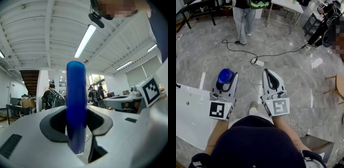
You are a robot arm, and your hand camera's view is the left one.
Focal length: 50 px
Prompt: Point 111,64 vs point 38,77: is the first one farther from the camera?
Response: Yes

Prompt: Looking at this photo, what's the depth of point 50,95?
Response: 3.2 feet

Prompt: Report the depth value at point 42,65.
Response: 5.8 feet

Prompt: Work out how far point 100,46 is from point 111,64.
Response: 5.9 feet

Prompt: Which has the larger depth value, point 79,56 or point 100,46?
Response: Point 79,56

